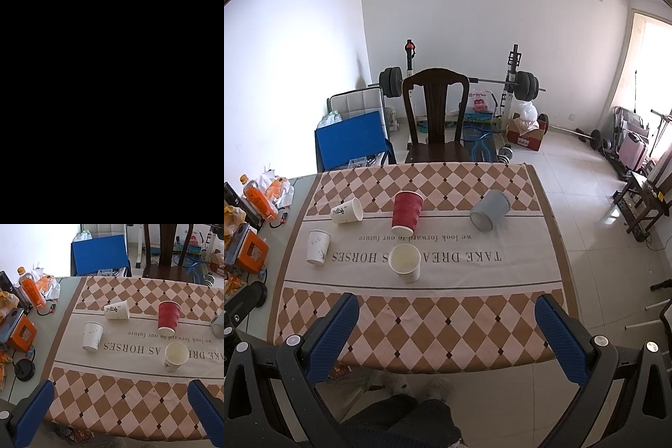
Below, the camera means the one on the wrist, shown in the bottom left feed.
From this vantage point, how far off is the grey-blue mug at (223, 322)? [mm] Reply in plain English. Relative to the camera, the grey-blue mug at (223, 322) sits at a depth of 517 mm.
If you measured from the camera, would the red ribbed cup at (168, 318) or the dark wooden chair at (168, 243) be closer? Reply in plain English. The nearer to the camera, of the red ribbed cup at (168, 318) and the dark wooden chair at (168, 243), is the red ribbed cup.
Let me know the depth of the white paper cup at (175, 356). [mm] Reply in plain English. Seen from the camera, the white paper cup at (175, 356) lies at a depth of 477 mm.
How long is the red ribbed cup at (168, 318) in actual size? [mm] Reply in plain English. The overall length of the red ribbed cup at (168, 318) works out to 129 mm.
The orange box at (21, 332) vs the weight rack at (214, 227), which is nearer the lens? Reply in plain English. Between the orange box at (21, 332) and the weight rack at (214, 227), the one closer to the camera is the orange box.
